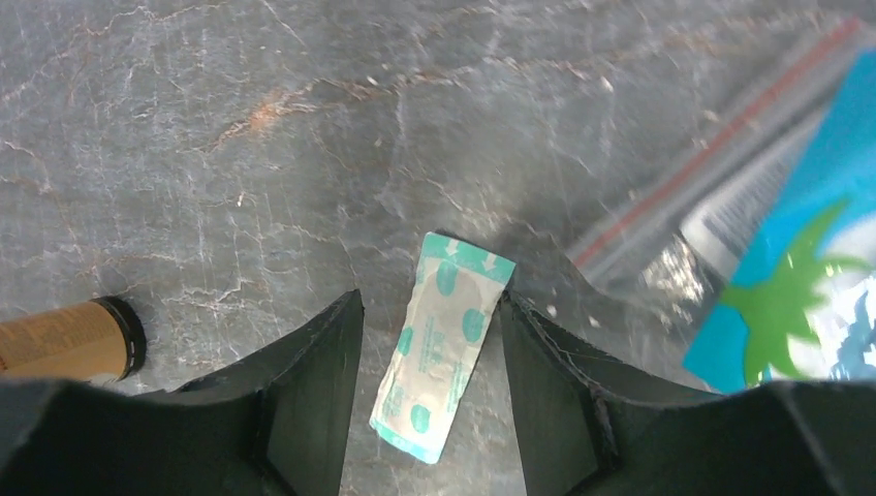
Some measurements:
Sideways distance, fingertips to the bottle? -> 6.3 inches to the left.
What is the separation between the fingertips and the teal-and-white sachet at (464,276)? -> 0.6 inches.
Along the approach direction, how far is the bottle past the fingertips? -> 0.5 inches.
